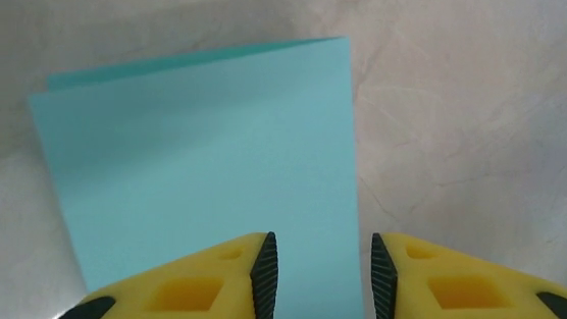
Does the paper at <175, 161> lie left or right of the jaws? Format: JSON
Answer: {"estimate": "left"}
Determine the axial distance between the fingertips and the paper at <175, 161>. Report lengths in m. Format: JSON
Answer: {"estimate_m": 0.035}
